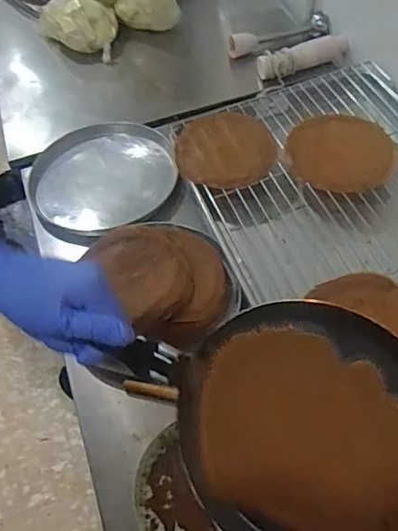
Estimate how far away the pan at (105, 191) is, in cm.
92.0
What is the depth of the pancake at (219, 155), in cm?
88.1
